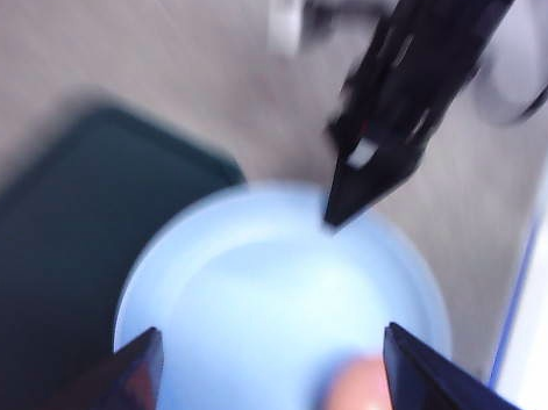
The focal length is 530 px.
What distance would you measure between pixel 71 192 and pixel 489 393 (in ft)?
1.308

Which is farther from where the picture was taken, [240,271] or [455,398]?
[240,271]

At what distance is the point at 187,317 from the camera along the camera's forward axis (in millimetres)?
362

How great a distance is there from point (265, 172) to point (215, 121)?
76 millimetres

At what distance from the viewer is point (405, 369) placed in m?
0.107

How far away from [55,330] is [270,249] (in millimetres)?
158

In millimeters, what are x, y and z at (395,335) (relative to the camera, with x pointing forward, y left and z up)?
(120, -28, -30)

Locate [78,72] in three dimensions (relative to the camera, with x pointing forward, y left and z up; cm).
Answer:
(52.2, 19.0, 12.9)

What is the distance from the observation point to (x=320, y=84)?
1.790 feet

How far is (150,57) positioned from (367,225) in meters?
0.297

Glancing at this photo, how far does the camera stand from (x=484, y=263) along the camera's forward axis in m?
0.431

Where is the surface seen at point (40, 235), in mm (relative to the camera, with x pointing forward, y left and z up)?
(407, 178, -23)

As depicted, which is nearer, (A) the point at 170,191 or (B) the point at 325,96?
(A) the point at 170,191

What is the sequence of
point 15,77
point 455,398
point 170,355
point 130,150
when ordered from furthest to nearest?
point 15,77 > point 130,150 > point 170,355 > point 455,398

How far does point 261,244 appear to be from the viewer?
39.3cm

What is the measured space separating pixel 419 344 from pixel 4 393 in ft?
1.026

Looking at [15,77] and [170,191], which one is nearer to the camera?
[170,191]

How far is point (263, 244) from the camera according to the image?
393mm

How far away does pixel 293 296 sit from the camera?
37.4 centimetres

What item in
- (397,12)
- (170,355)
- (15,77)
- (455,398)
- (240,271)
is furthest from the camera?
(15,77)

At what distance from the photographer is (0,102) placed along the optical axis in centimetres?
48.9

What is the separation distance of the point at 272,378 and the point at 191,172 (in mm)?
195

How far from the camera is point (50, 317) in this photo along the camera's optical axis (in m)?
0.368
